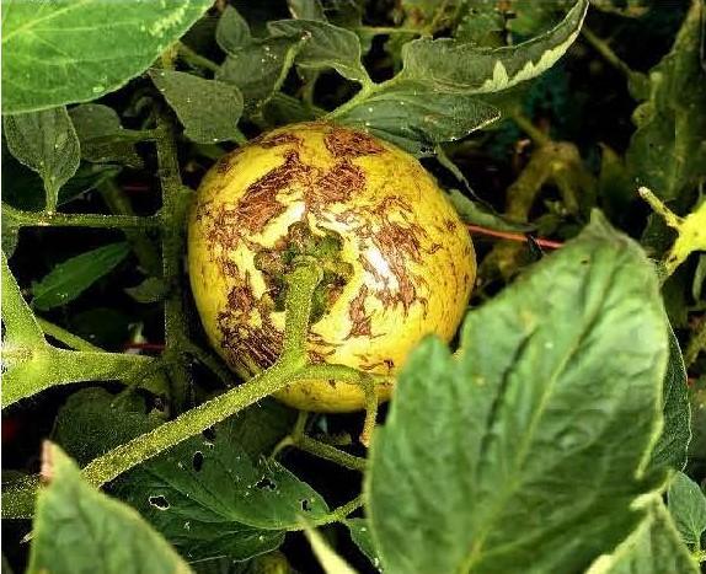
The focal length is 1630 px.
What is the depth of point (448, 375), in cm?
32.9
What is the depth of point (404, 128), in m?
0.47
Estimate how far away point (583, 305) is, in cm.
33.3
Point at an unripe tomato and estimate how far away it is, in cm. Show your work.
Position in the image: (373, 246)
Opposite edges: (196, 207), (466, 302)
Size in pixels = √((466 - 196)² + (302 - 207)²) = 286 px
Real size ≈ 7.7 cm
Depth = focal length · real size / size in pixels = 1630 · 7.7 / 286 = 43.9 cm
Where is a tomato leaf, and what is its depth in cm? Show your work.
Position in the image: (418, 116)
Opposite edges: (337, 114), (499, 116)
Size in pixels = √((499 - 337)² + (116 - 114)²) = 162 px
Real size ≈ 4.7 cm
Depth = focal length · real size / size in pixels = 1630 · 4.7 / 162 = 47.3 cm
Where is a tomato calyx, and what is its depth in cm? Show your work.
Position in the image: (299, 255)
Opposite edges: (255, 263), (352, 268)
Size in pixels = √((352 - 255)² + (268 - 263)²) = 97 px
Real size ≈ 2.6 cm
Depth = focal length · real size / size in pixels = 1630 · 2.6 / 97 = 43.7 cm
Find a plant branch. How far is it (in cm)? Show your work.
Position in the image: (174, 256)
Opposite edges: (164, 113), (178, 408)
Size in pixels = √((178 - 164)² + (408 - 113)²) = 295 px
Real size ≈ 8.6 cm
Depth = focal length · real size / size in pixels = 1630 · 8.6 / 295 = 47.5 cm
